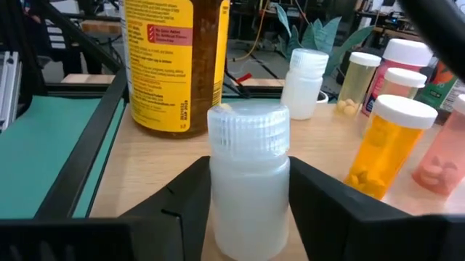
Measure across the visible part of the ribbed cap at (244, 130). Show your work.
Physical size ≈ 3.0 cm
Edges: (208, 130), (288, 130)
Size in the image = 288 - 208 = 80 px
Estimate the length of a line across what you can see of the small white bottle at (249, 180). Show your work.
Physical size ≈ 3.0 cm
Edges: (211, 180), (288, 180)
Size in the image = 288 - 211 = 77 px
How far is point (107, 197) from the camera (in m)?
0.120
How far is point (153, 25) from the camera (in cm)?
13.1
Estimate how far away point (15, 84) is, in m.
0.423
